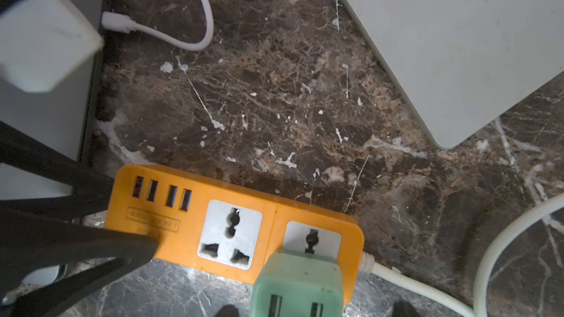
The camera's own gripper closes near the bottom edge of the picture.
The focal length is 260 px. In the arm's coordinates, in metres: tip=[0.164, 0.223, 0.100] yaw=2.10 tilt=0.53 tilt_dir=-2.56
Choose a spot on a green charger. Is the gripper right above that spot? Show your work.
Green charger: pixel (298, 304)
Where the gripper would land: (318, 296)
Gap right in the image ≈ -0.010 m
Gap up in the image ≈ -0.003 m
Image right, in the arm's axes = (cos(yaw), sin(yaw)) = (cos(2.10), sin(2.10)) = (-0.505, 0.863)
Image up, in the arm's axes = (-sin(yaw), cos(yaw)) = (-0.863, -0.505)
Move = gap right × image right + gap up × image up = -0.010 × (-0.505, 0.863) + (-0.003) × (-0.863, -0.505) = (0.008, -0.007) m
New position = tip + move = (0.164, 0.223) + (0.008, -0.007) = (0.172, 0.216) m
Length of the move = √(0.008² + (-0.007)²) = 0.011 m
Lined up (within 0.02 m)? 0.011 < 0.02, so yes
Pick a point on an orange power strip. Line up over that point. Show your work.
Orange power strip: pixel (271, 229)
Where the gripper would land: (318, 296)
Gap right in the image ≈ -0.030 m
Gap up in the image ≈ 0.021 m
Image right, in the arm's axes = (cos(yaw), sin(yaw)) = (cos(2.10), sin(2.10)) = (-0.505, 0.863)
Image up, in the arm's axes = (-sin(yaw), cos(yaw)) = (-0.863, -0.505)
Move = gap right × image right + gap up × image up = -0.030 × (-0.505, 0.863) + 0.021 × (-0.863, -0.505) = (-0.003, -0.036) m
New position = tip + move = (0.164, 0.223) + (-0.003, -0.036) = (0.161, 0.187) m
Length of the move = √((-0.003)² + (-0.036)²) = 0.036 m
Lined up already (within 0.02 m)? 0.036 ≥ 0.02, so no
